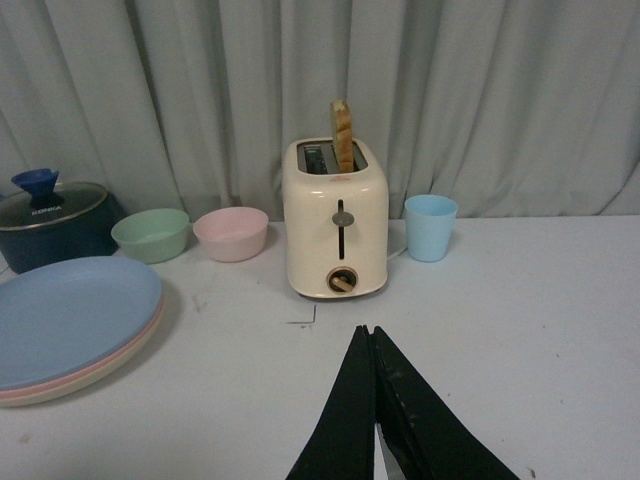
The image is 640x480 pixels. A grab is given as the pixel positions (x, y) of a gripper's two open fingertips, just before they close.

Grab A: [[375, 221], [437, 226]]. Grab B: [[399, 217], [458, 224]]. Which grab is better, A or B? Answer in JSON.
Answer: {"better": "B", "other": "blocked"}

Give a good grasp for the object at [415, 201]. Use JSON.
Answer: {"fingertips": [[398, 218], [460, 225]]}

